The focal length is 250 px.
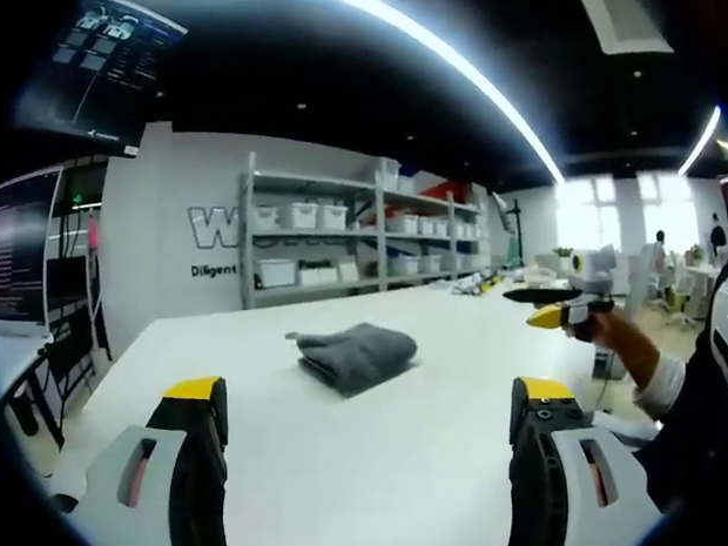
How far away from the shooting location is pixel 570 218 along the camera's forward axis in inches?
164.82

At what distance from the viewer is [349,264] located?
3.008 metres

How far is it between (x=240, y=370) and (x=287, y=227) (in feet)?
7.585

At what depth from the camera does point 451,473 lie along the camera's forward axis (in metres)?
0.179

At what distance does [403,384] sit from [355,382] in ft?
0.278

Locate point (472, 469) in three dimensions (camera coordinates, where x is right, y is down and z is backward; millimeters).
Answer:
(112, 203, -178)

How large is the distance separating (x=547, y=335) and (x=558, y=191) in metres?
6.071

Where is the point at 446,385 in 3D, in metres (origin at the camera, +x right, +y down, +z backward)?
(0.140, 0.191, -0.374)

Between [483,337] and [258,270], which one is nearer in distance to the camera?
[483,337]

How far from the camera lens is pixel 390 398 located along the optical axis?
0.352 m

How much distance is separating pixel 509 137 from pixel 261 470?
5.030 meters

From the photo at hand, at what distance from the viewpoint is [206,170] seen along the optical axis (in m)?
2.501

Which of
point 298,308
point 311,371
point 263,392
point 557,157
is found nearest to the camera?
point 263,392

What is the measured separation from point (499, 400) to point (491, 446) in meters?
0.108

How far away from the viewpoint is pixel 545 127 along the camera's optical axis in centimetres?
270.6

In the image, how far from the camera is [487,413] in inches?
10.74

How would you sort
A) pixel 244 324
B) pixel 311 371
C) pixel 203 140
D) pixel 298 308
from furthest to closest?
pixel 203 140 > pixel 298 308 > pixel 244 324 > pixel 311 371

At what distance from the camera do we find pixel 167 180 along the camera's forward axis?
7.132 feet

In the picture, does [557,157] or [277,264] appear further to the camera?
[557,157]

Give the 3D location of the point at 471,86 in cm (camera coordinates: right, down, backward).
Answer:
(137.7, -239.7, -230.2)

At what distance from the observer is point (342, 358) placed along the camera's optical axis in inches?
15.56

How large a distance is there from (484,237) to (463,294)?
4367 mm

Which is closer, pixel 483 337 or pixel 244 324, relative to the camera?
pixel 483 337
